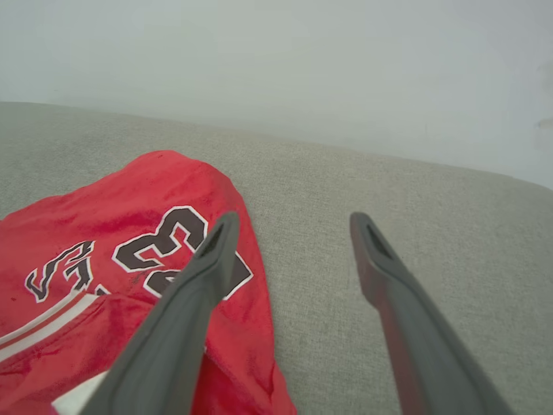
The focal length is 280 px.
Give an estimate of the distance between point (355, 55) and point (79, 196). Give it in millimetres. 470 millimetres.
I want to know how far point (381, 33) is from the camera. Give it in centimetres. 45.3 centimetres.
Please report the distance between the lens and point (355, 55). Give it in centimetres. 48.6 centimetres.
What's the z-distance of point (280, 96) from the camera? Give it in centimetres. 57.3 centimetres.
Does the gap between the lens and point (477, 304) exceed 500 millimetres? No.
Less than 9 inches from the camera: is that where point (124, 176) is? No.
